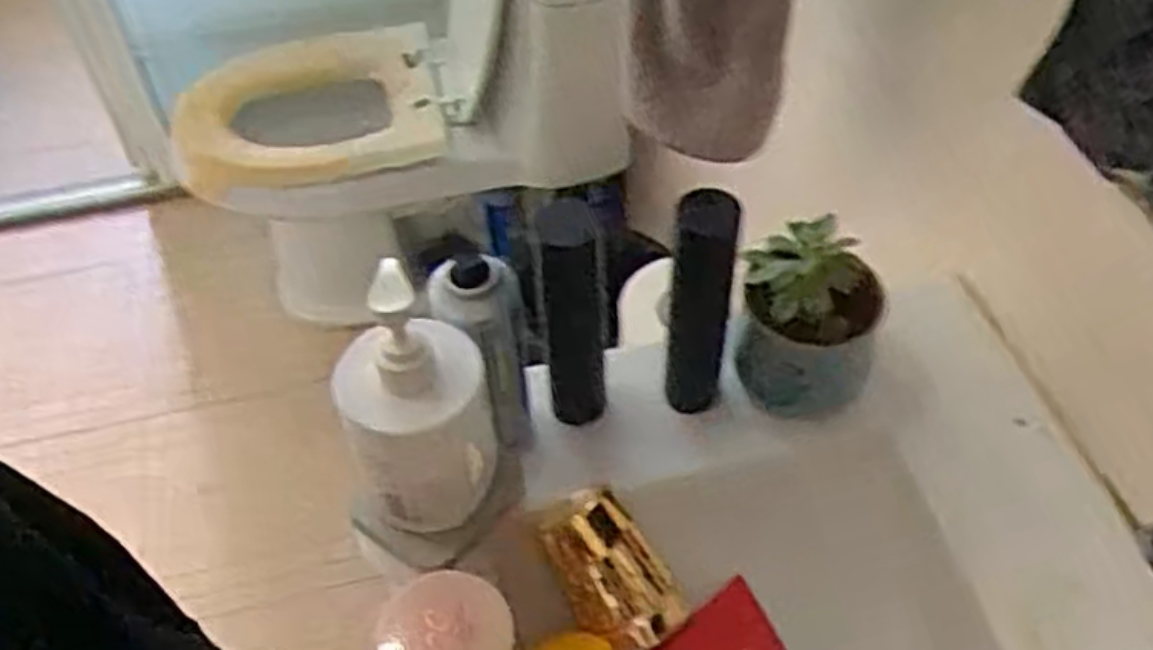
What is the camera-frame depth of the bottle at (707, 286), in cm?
66.5
